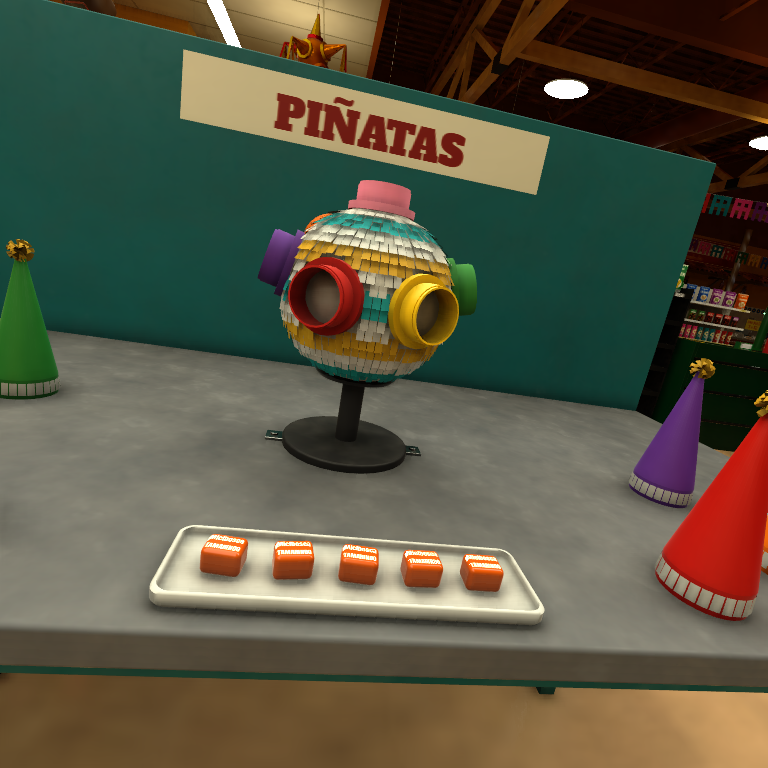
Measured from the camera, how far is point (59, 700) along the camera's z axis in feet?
3.210

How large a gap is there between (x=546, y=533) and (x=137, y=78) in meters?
0.973

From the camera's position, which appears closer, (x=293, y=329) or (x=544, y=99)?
(x=293, y=329)

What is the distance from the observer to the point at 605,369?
104.4 cm

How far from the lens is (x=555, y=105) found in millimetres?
10459

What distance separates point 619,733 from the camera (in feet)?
3.709

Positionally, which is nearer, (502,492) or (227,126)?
(502,492)

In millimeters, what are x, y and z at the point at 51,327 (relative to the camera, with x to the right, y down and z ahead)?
(-656, -111, 877)

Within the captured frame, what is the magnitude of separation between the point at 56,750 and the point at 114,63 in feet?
4.288

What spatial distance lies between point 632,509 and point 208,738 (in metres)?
1.003

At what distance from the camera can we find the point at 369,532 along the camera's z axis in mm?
395

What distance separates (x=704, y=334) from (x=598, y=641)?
8.304 meters

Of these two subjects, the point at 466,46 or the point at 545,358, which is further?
the point at 466,46

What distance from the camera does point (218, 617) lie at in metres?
0.278

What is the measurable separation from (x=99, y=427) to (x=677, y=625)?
1.934 ft

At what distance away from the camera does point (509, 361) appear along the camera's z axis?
101.0 cm

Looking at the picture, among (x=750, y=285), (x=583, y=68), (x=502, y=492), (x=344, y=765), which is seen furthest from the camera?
(x=750, y=285)

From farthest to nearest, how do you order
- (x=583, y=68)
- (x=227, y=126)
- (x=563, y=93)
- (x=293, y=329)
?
1. (x=563, y=93)
2. (x=583, y=68)
3. (x=227, y=126)
4. (x=293, y=329)

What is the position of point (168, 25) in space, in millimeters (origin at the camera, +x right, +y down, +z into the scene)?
(-2817, -4686, 5814)

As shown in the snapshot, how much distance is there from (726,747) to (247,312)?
5.260 ft

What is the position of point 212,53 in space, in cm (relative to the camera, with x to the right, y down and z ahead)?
(-30.4, -58.6, 78.8)

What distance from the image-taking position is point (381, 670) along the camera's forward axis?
288 mm

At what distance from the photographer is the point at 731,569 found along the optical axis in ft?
1.169
